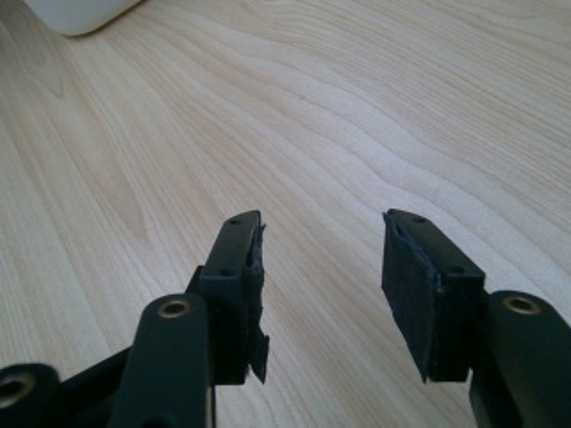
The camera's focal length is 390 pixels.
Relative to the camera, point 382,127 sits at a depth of 19.6 cm.
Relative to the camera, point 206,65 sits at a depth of 24.6 cm.
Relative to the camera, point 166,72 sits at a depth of 25.1 cm.
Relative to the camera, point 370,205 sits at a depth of 17.7 cm.
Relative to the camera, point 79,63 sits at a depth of 27.6 cm.
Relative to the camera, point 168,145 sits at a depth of 22.1 cm.
